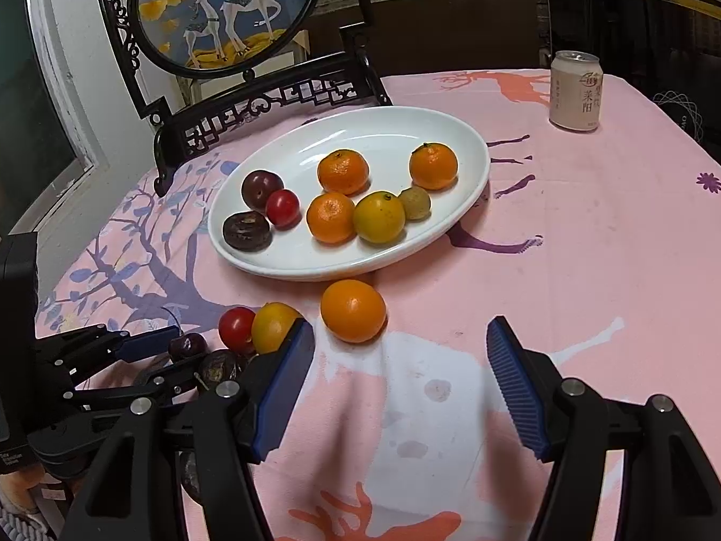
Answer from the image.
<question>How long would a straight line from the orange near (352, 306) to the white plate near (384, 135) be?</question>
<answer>~23.8 cm</answer>
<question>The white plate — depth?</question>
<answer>~35.9 cm</answer>
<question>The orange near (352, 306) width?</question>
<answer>~3.9 cm</answer>
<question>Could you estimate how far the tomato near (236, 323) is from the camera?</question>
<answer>~18.2 cm</answer>
